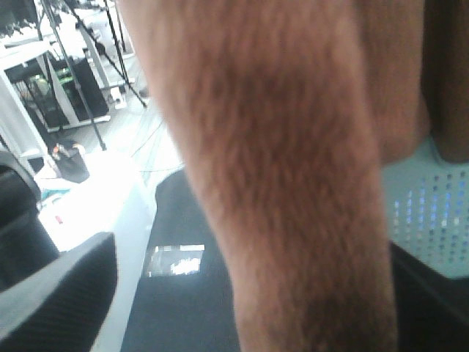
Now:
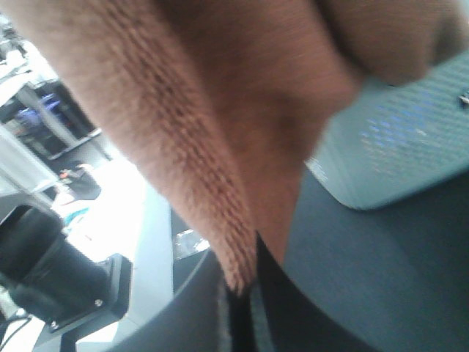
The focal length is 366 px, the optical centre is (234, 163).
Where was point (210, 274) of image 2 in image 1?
on the gripper
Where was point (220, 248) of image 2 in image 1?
moved
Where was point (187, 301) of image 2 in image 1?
on the gripper
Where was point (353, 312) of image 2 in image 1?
out of view
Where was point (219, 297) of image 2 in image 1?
on the gripper
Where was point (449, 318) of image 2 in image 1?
out of view
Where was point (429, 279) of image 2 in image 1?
out of view
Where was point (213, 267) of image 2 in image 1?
on the gripper
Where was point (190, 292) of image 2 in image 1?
on the gripper
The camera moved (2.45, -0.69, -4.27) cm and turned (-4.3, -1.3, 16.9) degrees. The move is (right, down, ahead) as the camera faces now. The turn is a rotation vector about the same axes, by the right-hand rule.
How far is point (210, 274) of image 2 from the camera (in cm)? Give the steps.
Match in image 1: it moves with the camera, so can't triangulate
Depth ≈ 8.8 cm
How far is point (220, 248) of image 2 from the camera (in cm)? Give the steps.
Match in image 1: it moved, so can't triangulate
Depth ≈ 9.2 cm
